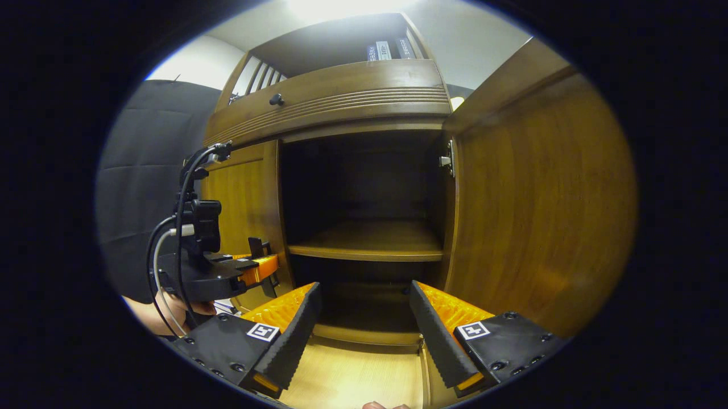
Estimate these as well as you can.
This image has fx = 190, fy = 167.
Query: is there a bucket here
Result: no
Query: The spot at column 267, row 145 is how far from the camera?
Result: about 28.0 cm
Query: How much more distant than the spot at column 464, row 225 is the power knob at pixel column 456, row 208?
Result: I don't see any power knob in this image.
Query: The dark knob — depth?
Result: about 24.1 cm
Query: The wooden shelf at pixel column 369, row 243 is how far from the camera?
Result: about 36.2 cm
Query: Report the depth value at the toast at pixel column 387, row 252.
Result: The camera can't see the toast from here.
